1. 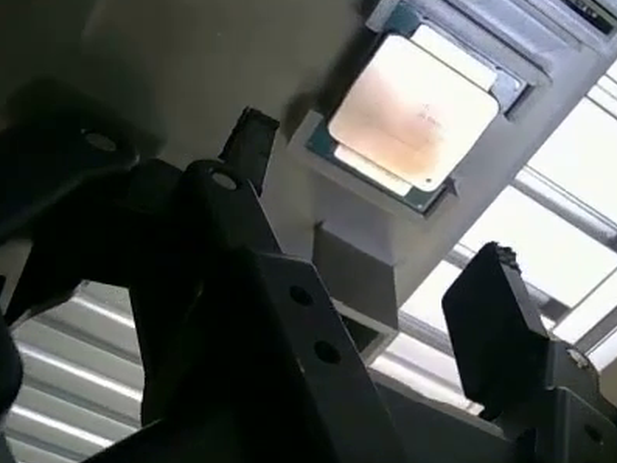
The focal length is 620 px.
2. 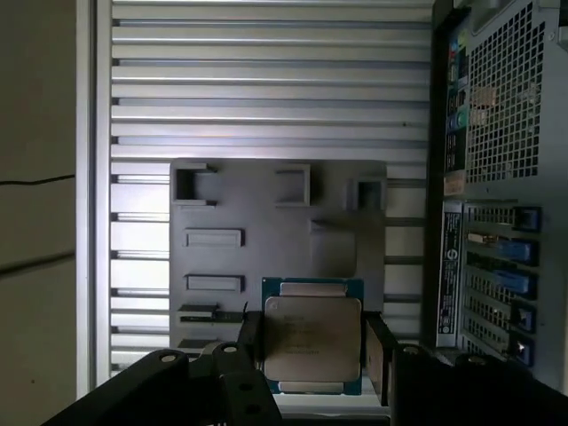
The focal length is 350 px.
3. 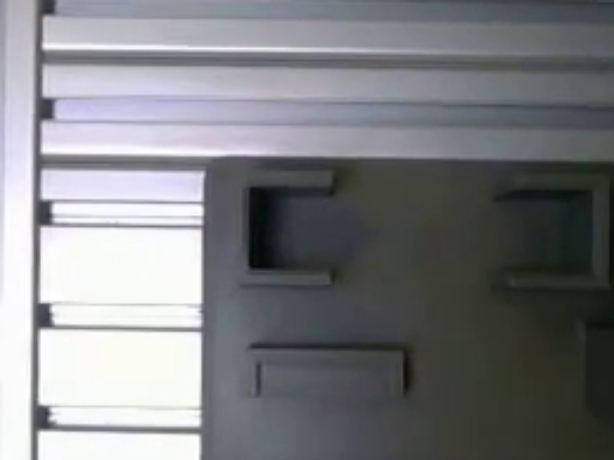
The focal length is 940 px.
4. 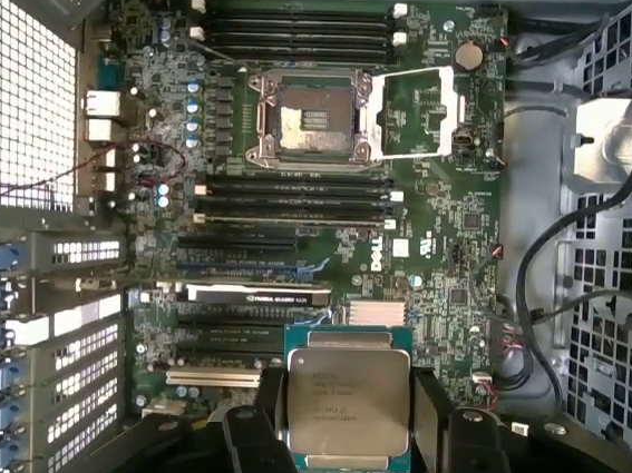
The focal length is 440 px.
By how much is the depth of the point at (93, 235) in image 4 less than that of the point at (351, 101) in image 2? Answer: 6.4cm
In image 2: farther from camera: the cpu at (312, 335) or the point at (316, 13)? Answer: the point at (316, 13)
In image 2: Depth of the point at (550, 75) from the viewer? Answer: 20.1cm
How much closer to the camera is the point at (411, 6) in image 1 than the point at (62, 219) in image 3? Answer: 19.0cm
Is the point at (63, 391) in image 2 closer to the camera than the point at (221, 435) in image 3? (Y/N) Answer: N
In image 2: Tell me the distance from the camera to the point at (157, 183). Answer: 36.1cm
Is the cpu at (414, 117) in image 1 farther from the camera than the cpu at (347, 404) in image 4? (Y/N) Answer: Y
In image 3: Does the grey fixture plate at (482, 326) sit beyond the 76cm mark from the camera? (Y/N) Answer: N
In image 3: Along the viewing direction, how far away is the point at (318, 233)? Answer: 35.4cm
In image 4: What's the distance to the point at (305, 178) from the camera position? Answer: 33.4cm
